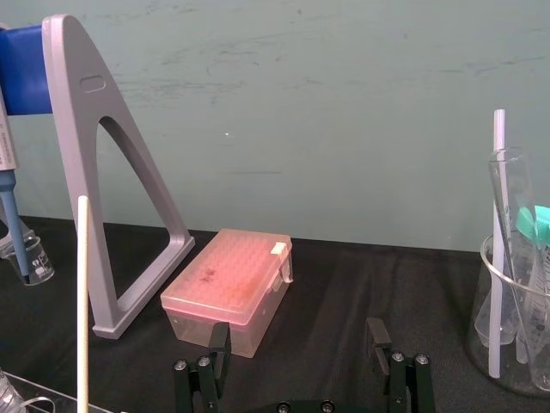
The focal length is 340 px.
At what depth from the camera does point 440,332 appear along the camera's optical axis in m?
0.293

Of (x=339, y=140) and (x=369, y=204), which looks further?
(x=369, y=204)

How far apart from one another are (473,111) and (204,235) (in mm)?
480

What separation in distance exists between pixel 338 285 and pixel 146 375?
0.656 ft

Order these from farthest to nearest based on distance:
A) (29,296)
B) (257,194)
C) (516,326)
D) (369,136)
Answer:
(257,194), (369,136), (29,296), (516,326)

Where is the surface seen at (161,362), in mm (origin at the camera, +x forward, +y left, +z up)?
(296, 103, -133)

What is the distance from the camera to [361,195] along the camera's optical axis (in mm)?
692

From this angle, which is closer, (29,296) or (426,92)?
(29,296)

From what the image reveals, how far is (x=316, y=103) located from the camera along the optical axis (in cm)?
62.7

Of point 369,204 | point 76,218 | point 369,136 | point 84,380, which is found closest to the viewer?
point 84,380

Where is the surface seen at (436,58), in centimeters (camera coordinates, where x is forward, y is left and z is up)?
(53.6, -25.2, 24.6)

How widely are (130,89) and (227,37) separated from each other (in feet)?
0.852

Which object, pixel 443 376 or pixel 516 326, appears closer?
pixel 516 326

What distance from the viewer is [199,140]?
2.425 feet

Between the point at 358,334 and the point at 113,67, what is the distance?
2.369ft

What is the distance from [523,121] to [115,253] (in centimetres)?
66.0

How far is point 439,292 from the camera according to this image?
334 millimetres

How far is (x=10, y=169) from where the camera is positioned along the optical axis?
291 mm

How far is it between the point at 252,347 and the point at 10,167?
260mm

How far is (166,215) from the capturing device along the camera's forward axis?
0.413m

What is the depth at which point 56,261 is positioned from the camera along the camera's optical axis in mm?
462

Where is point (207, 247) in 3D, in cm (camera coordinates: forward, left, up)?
(34.9, 7.3, -3.6)

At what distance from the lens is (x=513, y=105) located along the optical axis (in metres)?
0.538
